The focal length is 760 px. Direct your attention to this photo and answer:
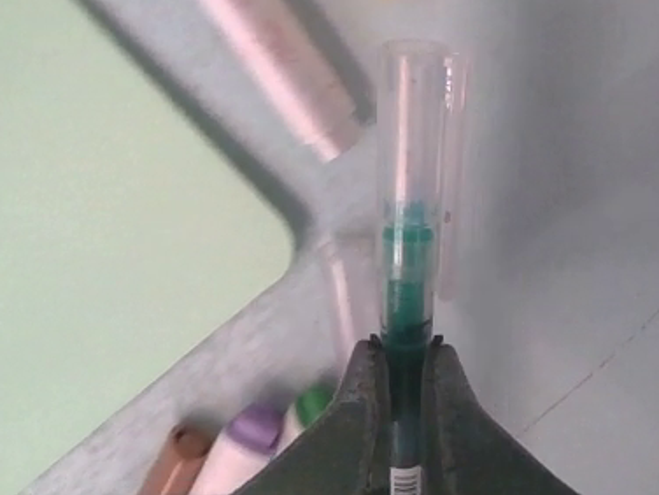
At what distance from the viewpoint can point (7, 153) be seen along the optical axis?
0.17 m

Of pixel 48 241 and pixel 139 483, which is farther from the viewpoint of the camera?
pixel 139 483

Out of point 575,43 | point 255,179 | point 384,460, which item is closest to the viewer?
point 384,460

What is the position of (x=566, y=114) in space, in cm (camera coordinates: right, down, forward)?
(4.8, -2.6, 14.7)

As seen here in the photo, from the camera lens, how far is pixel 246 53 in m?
0.14

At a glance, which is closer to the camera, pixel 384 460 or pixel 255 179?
pixel 384 460

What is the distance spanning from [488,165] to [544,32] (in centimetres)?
2.8

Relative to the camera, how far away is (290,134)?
6.22 inches

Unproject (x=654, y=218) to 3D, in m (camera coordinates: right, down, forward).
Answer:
(0.069, -0.006, 0.153)

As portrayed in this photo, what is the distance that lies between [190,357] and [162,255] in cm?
2.7

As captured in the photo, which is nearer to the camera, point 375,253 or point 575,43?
point 575,43

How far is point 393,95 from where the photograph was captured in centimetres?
14.7

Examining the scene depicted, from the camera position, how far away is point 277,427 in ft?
0.60

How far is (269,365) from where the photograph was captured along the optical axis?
0.18 m

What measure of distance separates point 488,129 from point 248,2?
5.2 centimetres

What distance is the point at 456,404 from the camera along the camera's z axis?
10.5 centimetres

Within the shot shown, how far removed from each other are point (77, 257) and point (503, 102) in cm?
9.9

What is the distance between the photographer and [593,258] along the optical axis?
15.9 cm

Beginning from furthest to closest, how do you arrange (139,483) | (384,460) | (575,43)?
(139,483)
(575,43)
(384,460)

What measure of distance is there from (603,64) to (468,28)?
1.07 inches

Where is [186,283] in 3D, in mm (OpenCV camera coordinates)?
(-31, 8, 174)

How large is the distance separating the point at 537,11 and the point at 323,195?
57 mm

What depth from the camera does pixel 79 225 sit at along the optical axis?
0.17 metres
